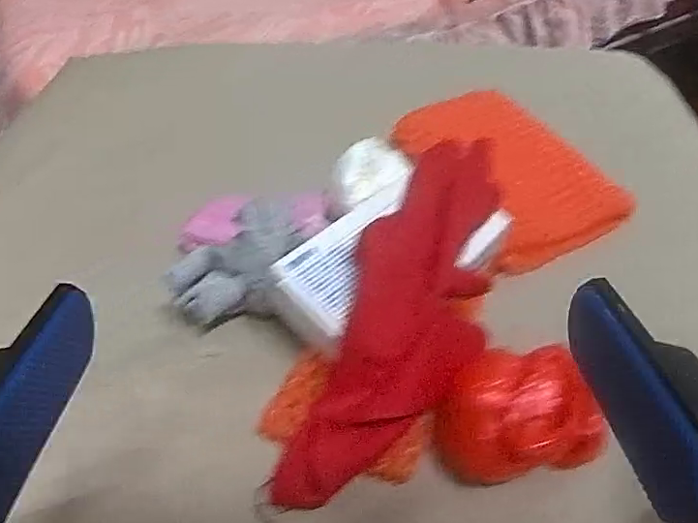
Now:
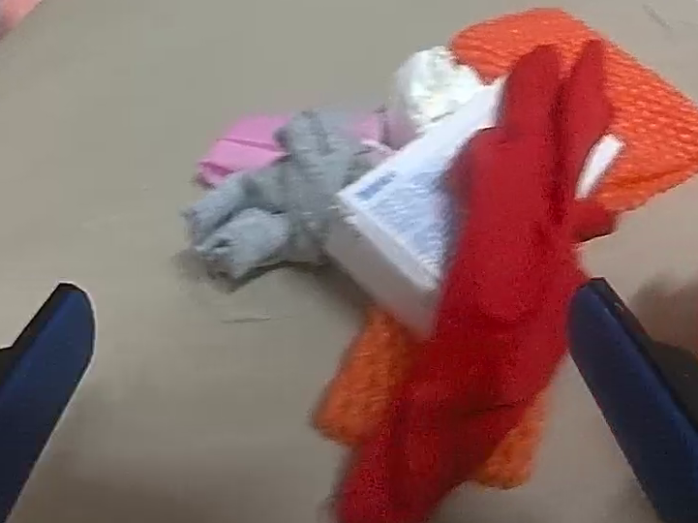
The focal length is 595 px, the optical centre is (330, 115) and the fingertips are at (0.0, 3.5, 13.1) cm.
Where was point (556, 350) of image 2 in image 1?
[427, 381]
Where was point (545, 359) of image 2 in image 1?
[417, 387]
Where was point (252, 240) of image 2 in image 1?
[216, 296]
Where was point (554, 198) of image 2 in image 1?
[431, 267]
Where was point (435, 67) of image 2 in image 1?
[368, 156]
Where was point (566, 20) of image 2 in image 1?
[499, 102]
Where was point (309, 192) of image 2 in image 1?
[256, 261]
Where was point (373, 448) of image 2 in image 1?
[295, 447]
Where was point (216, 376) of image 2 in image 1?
[188, 395]
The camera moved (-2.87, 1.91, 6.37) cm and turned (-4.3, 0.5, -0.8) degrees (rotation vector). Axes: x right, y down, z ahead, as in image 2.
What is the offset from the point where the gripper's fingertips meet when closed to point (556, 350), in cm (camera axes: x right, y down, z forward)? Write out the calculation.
In image 1: (427, 381)
Lens distortion: too large to triangulate
Estimated depth ≈ 14.5 cm
Right of the camera ≈ 6.2 cm
Down from the camera ≈ 6.4 cm
Offset = (right, down, depth) − fingertips = (6.2, 6.4, 14.5) − (0.0, 3.5, 13.1) = (6.2, 2.9, 1.4) cm
Between the fingers? no
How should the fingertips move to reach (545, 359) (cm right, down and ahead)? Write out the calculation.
In image 1: (417, 387)
Lens distortion: too large to triangulate
Estimated depth ≈ 14.2 cm
Right of the camera ≈ 5.8 cm
Down from the camera ≈ 6.5 cm
Offset = (right, down, depth) − fingertips = (5.8, 6.5, 14.2) − (0.0, 3.5, 13.1) = (5.8, 3.0, 1.1) cm
Between the fingers? no
